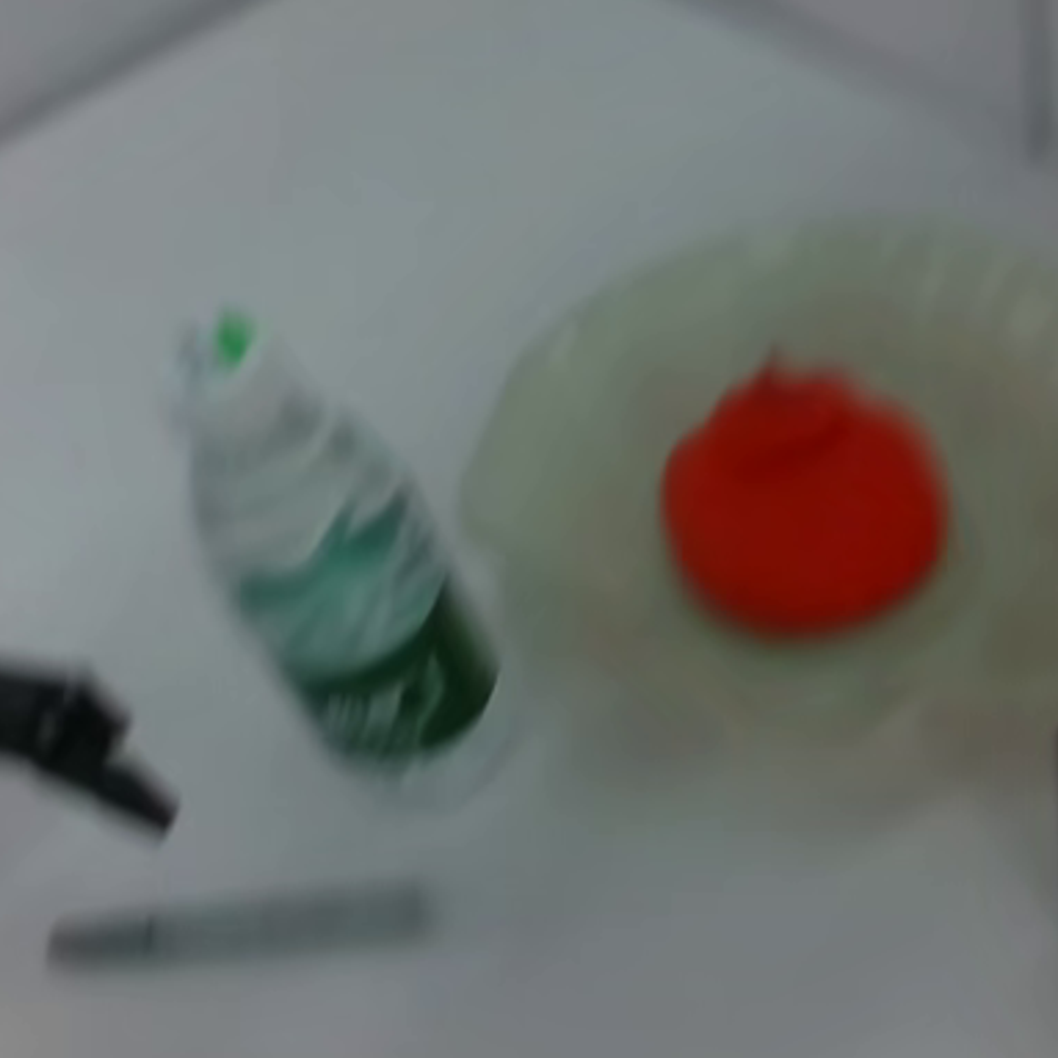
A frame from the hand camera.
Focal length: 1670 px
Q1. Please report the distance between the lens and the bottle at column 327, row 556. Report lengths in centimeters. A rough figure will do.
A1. 42 centimeters

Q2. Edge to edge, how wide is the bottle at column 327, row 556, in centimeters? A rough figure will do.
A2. 6 centimeters

